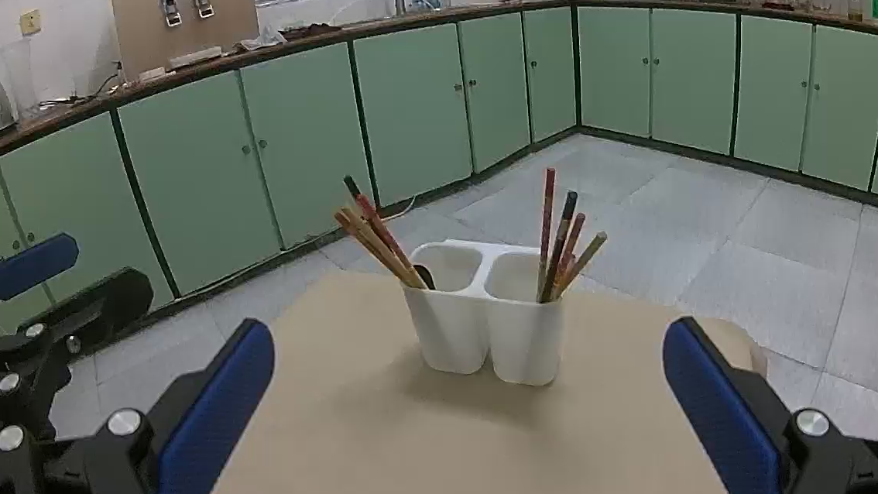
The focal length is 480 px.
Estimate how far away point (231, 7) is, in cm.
149.0
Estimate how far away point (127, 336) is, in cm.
128.7
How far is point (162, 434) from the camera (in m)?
0.069
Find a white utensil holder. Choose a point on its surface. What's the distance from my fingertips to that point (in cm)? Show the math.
Where the fingertips would meet: at (473, 324), depth ≈ 12.9 cm
White utensil holder: at (482, 309), depth ≈ 41.0 cm
Ahead = object depth − fingertip depth = 41.0 − 12.9 = 28.1 cm
Right of the fingertips ≈ 1.0 cm
Down from the fingertips ≈ 6.5 cm
Total distance = √(ahead² + right² + down²) = √(28.1² + 1.0² + 6.5²) = 28.9 cm
